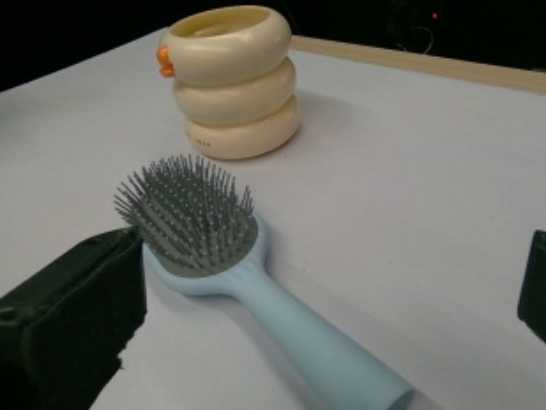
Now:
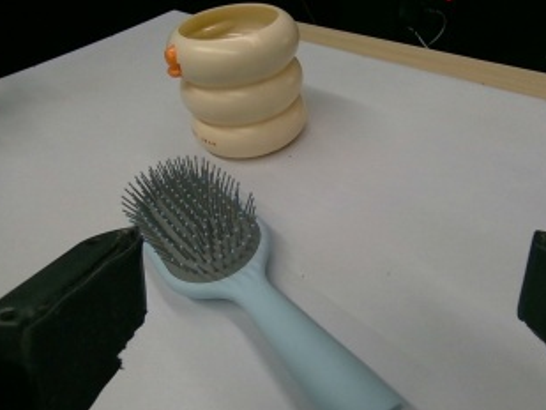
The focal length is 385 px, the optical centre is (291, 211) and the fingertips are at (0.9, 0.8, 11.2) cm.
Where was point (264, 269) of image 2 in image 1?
[262, 263]
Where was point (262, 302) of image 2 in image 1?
[262, 296]
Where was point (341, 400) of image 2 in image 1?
[349, 389]
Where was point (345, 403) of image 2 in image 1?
[353, 392]
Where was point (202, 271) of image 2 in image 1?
[198, 265]
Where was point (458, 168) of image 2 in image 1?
[455, 163]
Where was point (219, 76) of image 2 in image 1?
[212, 74]
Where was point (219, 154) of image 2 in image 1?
[213, 156]
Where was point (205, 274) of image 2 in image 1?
[201, 269]
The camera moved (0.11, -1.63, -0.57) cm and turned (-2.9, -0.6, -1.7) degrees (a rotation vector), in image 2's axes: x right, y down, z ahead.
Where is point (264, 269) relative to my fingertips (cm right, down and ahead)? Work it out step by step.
Match in image 1: (262, 263)
Lens distortion: small
Without the rotation = (262, 263) rotated by (2.9, 0.6, 1.7) degrees = (265, 242)
Parallax in y = 242 − 269 = -27 px
Pixels from centre = 242 − 211 = 31 px
Depth = (focal length × move down − pixels from centre × move ahead) ÷ parallax = (385 × (-1.63) − 31 × (-0.57)) ÷ (-27) = (-627.55 − (-17.67)) ÷ (-27) = -609.88 ÷ (-27) = 22.6 cm
Right of the camera = (x − centre x) × depth ÷ focal length = (264 − 291) × 22.6 ÷ 385 = -1.6 cm
Down from the camera = (y − centre y) × depth ÷ focal length = (269 − 211) × 22.6 ÷ 385 = 3.4 cm
Offset = (right, down, depth) − fingertips = (-1.6, 3.4, 22.6) − (0.9, 0.8, 11.2) = (-2.5, 2.6, 11.4) cm
Is that point where the fingertips would close? no
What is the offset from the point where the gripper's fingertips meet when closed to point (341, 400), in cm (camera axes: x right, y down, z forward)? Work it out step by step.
Match in image 1: (349, 389)
Lens distortion: small
Without the rotation = (349, 389) rotated by (2.9, 0.6, 1.7) degrees = (347, 368)
Parallax in y = 368 − 400 = -32 px
Pixels from centre = 368 − 211 = 157 px
Depth = (focal length × move down − pixels from centre × move ahead) ÷ parallax = (385 × (-1.63) − 157 × (-0.57)) ÷ (-32) = (-627.55 − (-89.49)) ÷ (-32) = -538.06 ÷ (-32) = 16.8 cm
Right of the camera = (x − centre x) × depth ÷ focal length = (341 − 291) × 16.8 ÷ 385 = 2.2 cm
Down from the camera = (y − centre y) × depth ÷ focal length = (400 − 211) × 16.8 ÷ 385 = 8.2 cm
Offset = (right, down, depth) − fingertips = (2.2, 8.2, 16.8) − (0.9, 0.8, 11.2) = (1.3, 7.4, 5.6) cm
Is that point where the fingertips would close? no
